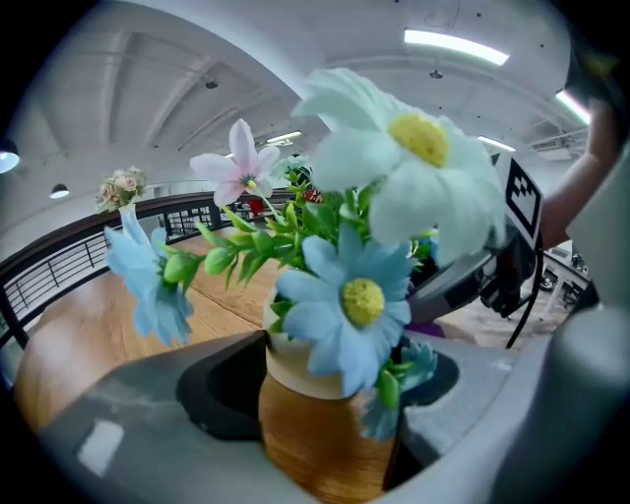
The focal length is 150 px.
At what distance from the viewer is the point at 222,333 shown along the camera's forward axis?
15.9 cm

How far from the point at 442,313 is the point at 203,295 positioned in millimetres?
339

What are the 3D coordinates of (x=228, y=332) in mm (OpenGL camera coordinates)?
(-115, -99, -161)

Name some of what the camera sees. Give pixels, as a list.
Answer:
- tan pot (301, 372)

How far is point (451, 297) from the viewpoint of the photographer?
3.63 inches

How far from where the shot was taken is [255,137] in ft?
12.60

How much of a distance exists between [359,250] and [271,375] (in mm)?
140

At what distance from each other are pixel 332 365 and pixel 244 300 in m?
0.20

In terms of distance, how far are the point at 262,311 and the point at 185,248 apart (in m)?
0.53

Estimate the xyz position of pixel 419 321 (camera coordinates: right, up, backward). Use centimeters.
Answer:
(9.0, -5.9, -11.1)

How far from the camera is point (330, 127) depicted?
2053mm

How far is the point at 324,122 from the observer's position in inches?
73.33

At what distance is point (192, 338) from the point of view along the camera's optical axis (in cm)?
14.4

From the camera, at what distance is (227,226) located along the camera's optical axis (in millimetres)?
882

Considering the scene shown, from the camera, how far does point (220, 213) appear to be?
863 mm
